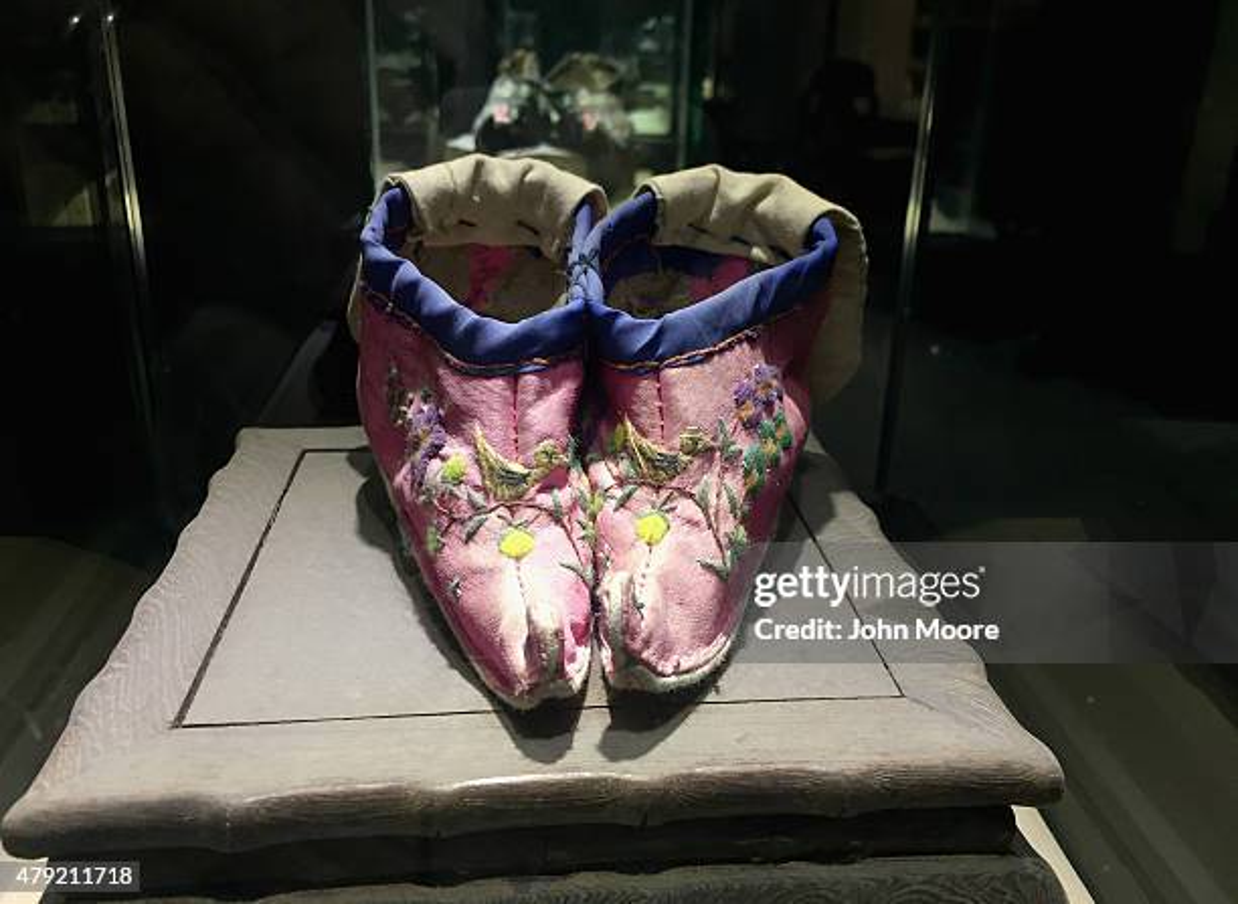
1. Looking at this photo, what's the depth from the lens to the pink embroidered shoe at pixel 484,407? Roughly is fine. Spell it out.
Forty-two centimetres.
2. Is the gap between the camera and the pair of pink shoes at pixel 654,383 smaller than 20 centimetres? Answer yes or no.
No.
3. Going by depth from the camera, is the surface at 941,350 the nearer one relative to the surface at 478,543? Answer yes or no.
No.
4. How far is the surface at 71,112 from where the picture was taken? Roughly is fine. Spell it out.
Forty-eight centimetres.
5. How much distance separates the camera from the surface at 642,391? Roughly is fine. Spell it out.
Forty-two centimetres.
